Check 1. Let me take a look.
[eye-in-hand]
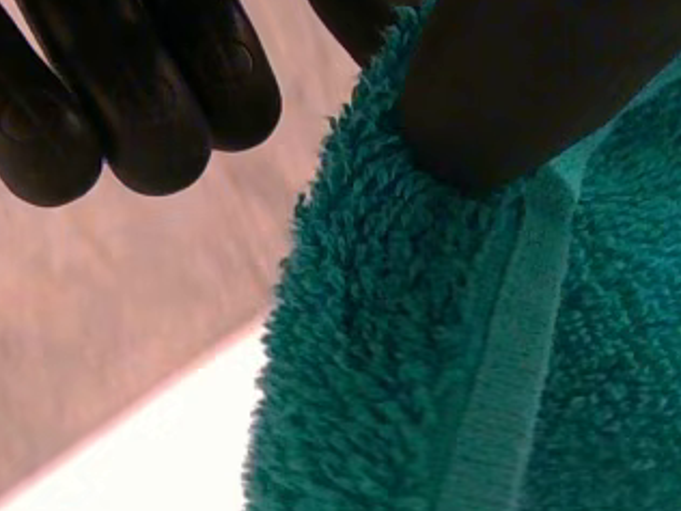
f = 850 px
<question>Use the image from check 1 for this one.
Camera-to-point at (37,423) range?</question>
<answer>25.2 in</answer>
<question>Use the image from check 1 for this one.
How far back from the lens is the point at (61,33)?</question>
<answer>4.7 in</answer>
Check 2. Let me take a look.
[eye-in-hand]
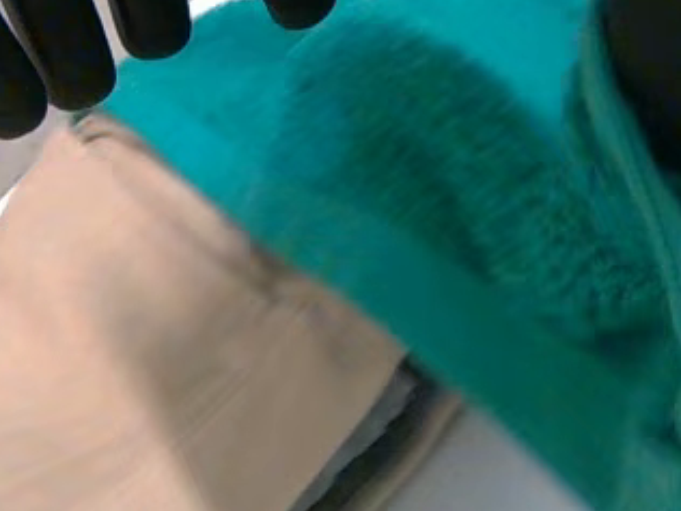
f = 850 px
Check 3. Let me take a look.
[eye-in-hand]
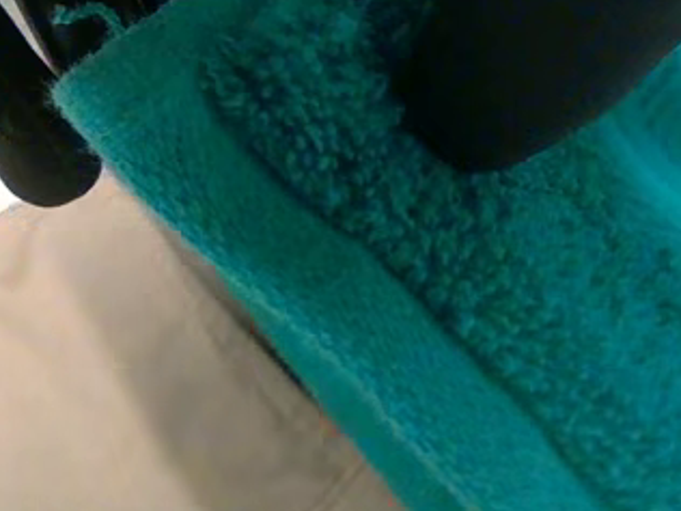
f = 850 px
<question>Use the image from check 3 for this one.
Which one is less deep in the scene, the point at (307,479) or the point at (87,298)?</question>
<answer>the point at (307,479)</answer>
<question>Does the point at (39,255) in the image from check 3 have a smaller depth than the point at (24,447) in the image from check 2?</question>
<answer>no</answer>
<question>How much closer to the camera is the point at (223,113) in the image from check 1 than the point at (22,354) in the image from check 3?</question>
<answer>3.5 in</answer>
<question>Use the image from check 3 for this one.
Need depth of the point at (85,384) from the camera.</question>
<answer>8.3 in</answer>
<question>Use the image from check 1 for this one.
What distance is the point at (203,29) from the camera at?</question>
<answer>5.1 in</answer>
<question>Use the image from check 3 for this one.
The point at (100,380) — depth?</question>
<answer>8.3 in</answer>
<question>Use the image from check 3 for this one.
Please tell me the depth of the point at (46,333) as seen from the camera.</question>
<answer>8.8 in</answer>
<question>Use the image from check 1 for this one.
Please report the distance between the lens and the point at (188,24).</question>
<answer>5.1 in</answer>
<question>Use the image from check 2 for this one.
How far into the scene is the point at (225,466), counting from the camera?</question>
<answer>6.2 in</answer>
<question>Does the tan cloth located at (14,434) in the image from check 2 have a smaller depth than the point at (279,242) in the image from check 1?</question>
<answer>yes</answer>
